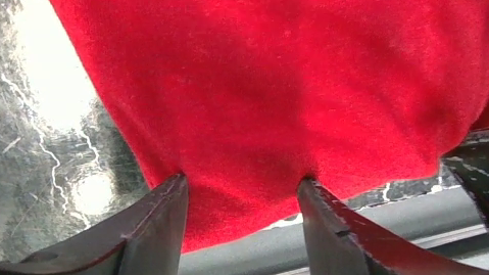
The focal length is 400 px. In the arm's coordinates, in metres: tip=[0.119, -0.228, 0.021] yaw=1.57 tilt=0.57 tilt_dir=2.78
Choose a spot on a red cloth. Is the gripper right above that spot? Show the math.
Red cloth: pixel (270, 38)
Where the gripper would land: (242, 190)
Gap right in the image ~ 0.008 m
Gap up in the image ~ 0.056 m
Image right, in the arm's axes = (cos(yaw), sin(yaw)) = (cos(1.57), sin(1.57)) = (0.001, 1.000)
Image up, in the arm's axes = (-sin(yaw), cos(yaw)) = (-1.000, 0.001)
Move = gap right * image right + gap up * image up = 0.008 * (0.001, 1.000) + 0.056 * (-1.000, 0.001) = (-0.056, 0.008) m
Target = tip + move = (0.119, -0.228) + (-0.056, 0.008) = (0.063, -0.220) m
Length of the move = sqrt((-0.056)**2 + 0.008**2) = 0.057 m
Lined up (within 0.02 m)? 0.057 >= 0.02, so no
